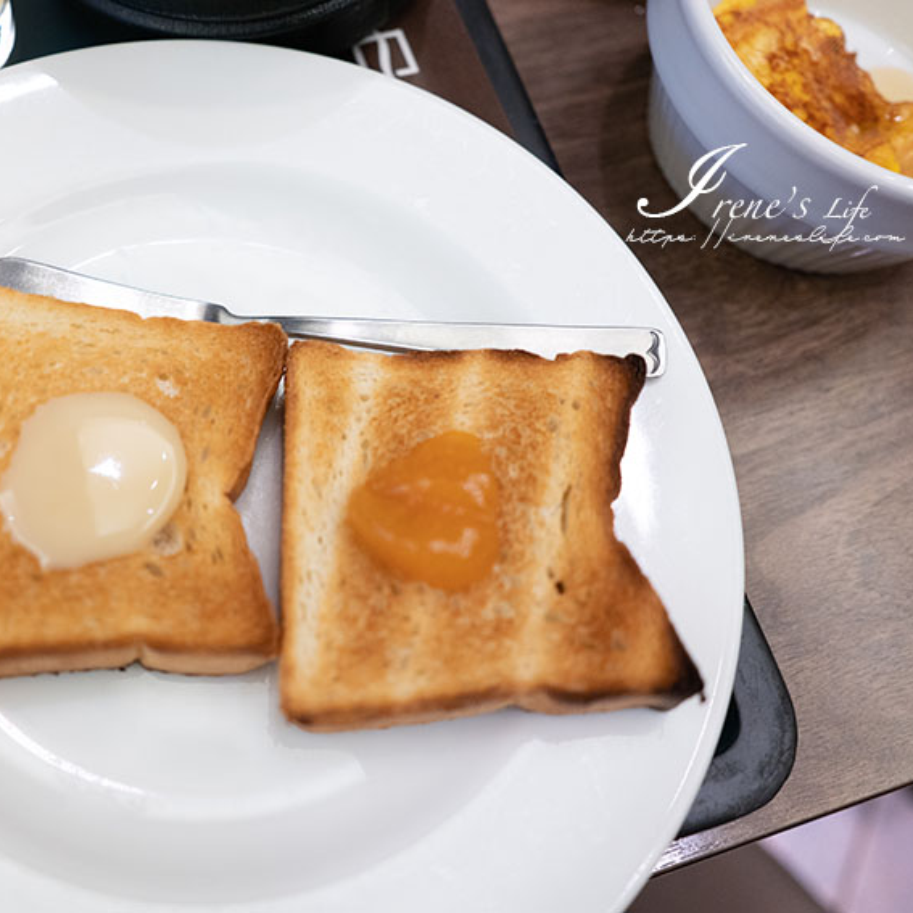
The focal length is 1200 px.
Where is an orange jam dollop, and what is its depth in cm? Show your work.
Pixel: (432, 512)
Edge pixels: (377, 561), (488, 461)
Size in pixels = sqrt((488 - 377)**2 + (561 - 461)**2) = 149 px
Real size ~ 3.5 cm
Distance from the camera = focal length * real size / size in pixels = 1200 * 3.5 / 149 = 28.2 cm
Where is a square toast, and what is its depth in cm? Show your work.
Pixel: (538, 569)
Edge pixels: (290, 350), (619, 707)
Size in pixels = sqrt((619 - 290)**2 + (707 - 350)**2) = 485 px
Real size ~ 11.6 cm
Distance from the camera = focal length * real size / size in pixels = 1200 * 11.6 / 485 = 28.7 cm
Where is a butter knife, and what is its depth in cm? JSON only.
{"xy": [337, 324], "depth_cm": 32.1}
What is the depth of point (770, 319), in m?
0.353
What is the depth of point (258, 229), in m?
0.335
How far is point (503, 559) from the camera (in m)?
0.288
